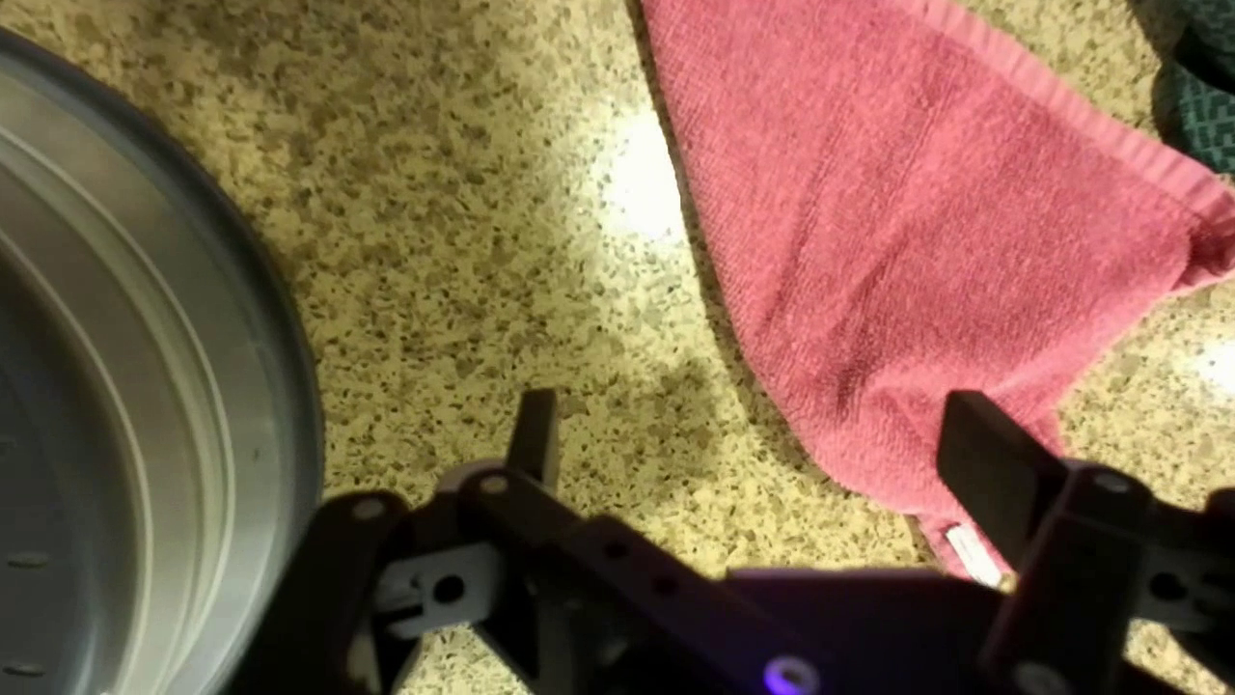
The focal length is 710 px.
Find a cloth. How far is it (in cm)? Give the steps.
Position in the image: (907, 240)
Edge pixels: (744, 356), (1019, 45)
Size in the image = √((1019 − 744)² + (356 − 45)²) = 415 px
Real size ≈ 15.2 cm
Distance from the camera = focal length × real size / size in the image = 710 × 15.2 / 415 = 26.0 cm
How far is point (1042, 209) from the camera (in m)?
0.25
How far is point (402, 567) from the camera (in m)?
0.10
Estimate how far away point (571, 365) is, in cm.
24.5
